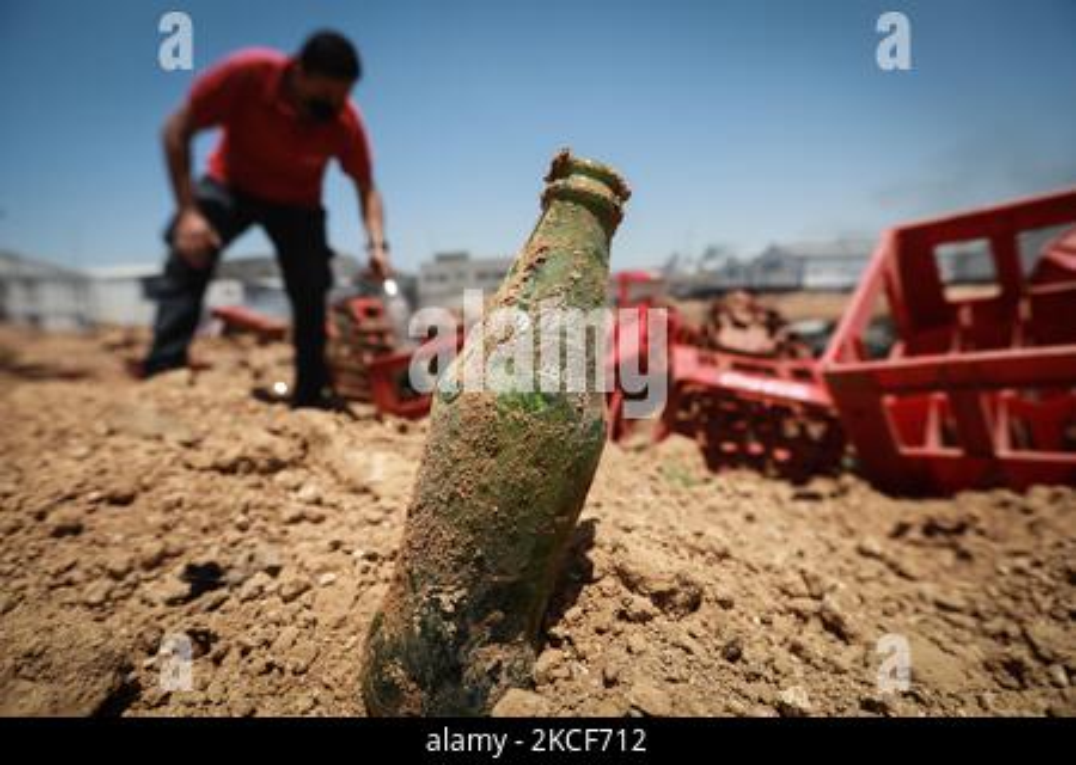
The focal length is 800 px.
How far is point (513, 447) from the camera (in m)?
0.232
